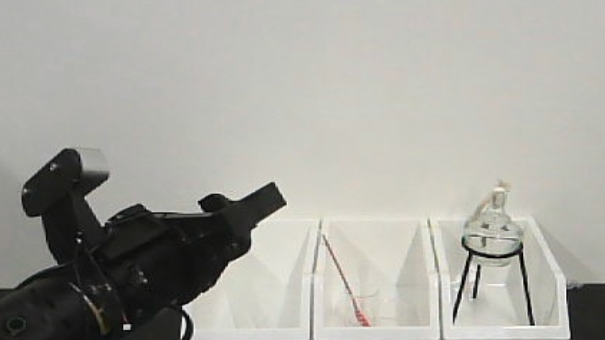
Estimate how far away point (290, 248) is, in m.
1.040
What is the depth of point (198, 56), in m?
0.942
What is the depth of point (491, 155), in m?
0.996
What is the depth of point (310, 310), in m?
0.857
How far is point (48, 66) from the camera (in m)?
0.943
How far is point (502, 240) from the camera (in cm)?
93.7
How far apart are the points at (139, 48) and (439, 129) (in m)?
0.416
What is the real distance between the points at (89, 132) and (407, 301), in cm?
50.9
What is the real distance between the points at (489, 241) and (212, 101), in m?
0.421
